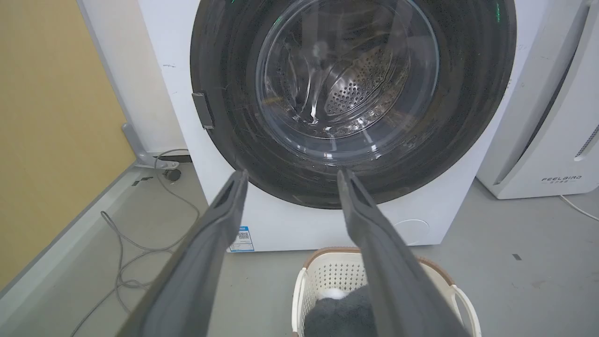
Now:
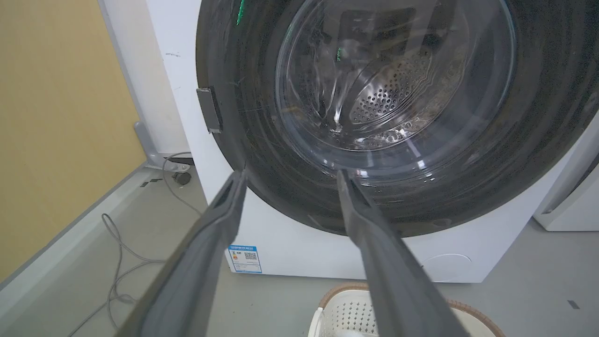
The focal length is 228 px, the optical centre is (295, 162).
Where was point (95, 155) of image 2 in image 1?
[88, 157]
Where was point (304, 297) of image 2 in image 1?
[293, 268]
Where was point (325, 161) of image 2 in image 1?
[301, 148]
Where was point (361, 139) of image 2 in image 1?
[328, 128]
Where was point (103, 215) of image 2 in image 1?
[101, 212]
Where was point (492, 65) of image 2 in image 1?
[425, 65]
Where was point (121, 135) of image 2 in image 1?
[111, 137]
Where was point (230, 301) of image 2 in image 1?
[228, 276]
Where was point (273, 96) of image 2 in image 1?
[254, 96]
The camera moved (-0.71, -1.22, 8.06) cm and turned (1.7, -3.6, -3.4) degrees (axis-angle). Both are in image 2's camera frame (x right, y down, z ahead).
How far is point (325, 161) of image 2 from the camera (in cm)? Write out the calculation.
Same point in image 1: (301, 148)
Lens distortion: small
With the camera's turn undone = (301, 148) rotated by (-1.7, 3.6, 3.4) degrees = (316, 156)
Shift in x = 316 - 325 = -9 px, too small to triangulate
Depth by eye ≈ 39.5 cm
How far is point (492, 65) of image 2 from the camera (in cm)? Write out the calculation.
Same point in image 1: (425, 65)
Lens distortion: too large to triangulate
Depth by eye ≈ 28.8 cm
